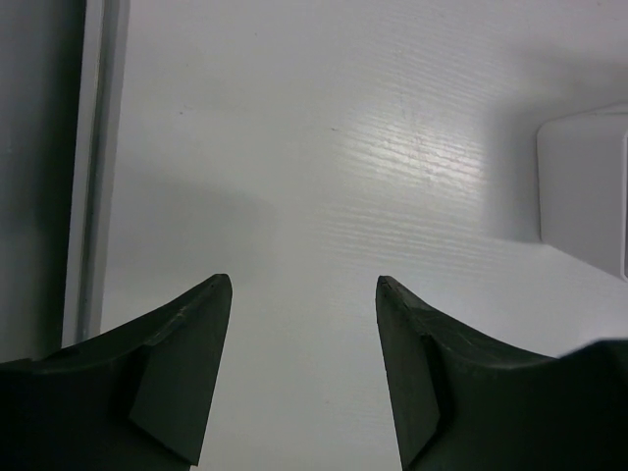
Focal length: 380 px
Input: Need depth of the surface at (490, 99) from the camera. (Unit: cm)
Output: 25.0 centimetres
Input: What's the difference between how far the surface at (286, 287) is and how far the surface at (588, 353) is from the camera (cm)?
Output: 23.0 centimetres
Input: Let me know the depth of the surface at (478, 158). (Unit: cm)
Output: 26.0 centimetres
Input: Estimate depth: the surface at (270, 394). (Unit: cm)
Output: 29.2 centimetres
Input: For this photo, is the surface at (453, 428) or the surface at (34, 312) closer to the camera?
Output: the surface at (453, 428)
